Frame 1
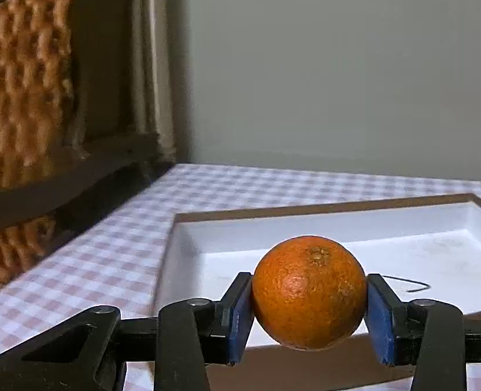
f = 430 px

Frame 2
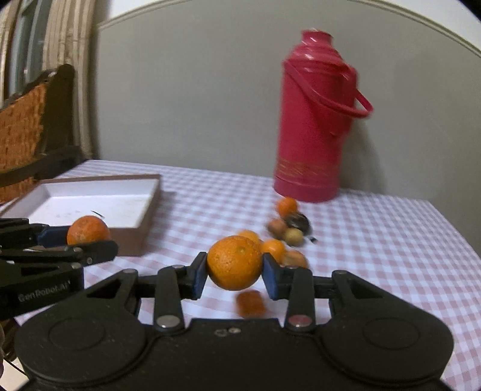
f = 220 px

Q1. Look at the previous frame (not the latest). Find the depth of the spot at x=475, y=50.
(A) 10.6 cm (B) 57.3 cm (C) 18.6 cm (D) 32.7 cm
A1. B

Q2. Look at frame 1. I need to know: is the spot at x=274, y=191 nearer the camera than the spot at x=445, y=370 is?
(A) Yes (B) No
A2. B

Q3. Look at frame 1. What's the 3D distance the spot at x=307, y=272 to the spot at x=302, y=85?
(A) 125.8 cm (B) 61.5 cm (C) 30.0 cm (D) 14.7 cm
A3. B

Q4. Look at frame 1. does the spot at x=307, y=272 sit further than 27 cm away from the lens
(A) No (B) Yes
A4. A

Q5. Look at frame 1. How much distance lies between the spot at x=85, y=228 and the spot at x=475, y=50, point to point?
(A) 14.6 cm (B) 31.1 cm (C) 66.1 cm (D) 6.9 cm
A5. C

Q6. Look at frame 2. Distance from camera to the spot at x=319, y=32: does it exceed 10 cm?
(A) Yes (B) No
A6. A

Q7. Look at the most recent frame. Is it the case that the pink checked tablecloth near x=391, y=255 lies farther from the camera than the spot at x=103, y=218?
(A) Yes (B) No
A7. B

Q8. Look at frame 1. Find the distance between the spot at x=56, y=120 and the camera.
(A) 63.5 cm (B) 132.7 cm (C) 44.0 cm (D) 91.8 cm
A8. A

